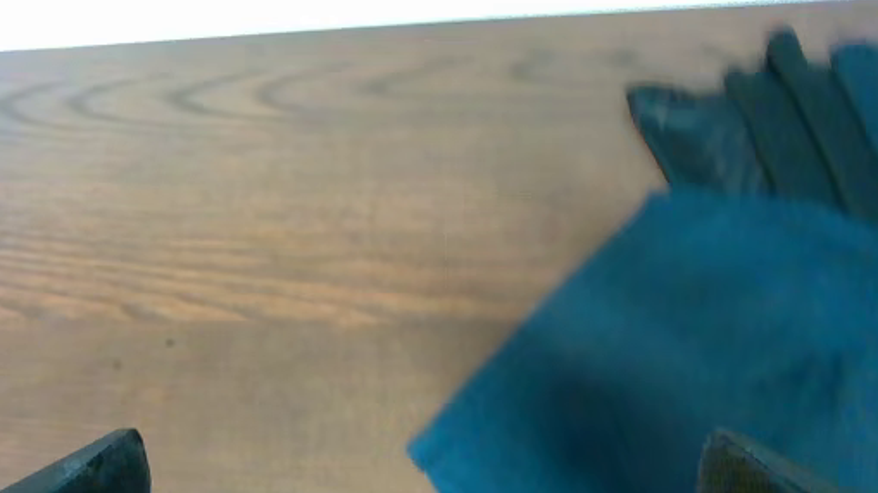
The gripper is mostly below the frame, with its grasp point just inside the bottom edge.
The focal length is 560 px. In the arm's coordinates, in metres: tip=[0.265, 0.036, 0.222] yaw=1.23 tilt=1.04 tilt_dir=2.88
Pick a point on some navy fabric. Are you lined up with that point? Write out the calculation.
Navy fabric: at (756, 318)
Spot straight below the gripper: below the picture
Offset right in the picture ≈ 0.168 m
Offset up in the picture ≈ 0.139 m
Picture right, in the arm's axes = (cos(yaw), sin(yaw)) = (cos(1.23), sin(1.23)) = (0.334, 0.942)
Picture up, in the arm's axes = (-sin(yaw), cos(yaw)) = (-0.942, 0.334)
Move = offset right × picture right + offset up × picture up = 0.168 × (0.334, 0.942) + 0.139 × (-0.942, 0.334) = (-0.075, 0.205) m
Goal = tip + move = (0.265, 0.036) + (-0.075, 0.205) = (0.190, 0.241) m
Distance to move = √((-0.075)² + 0.205²) = 0.218 m
Lined up (within 0.02 m)? 0.218 ≥ 0.02, so no
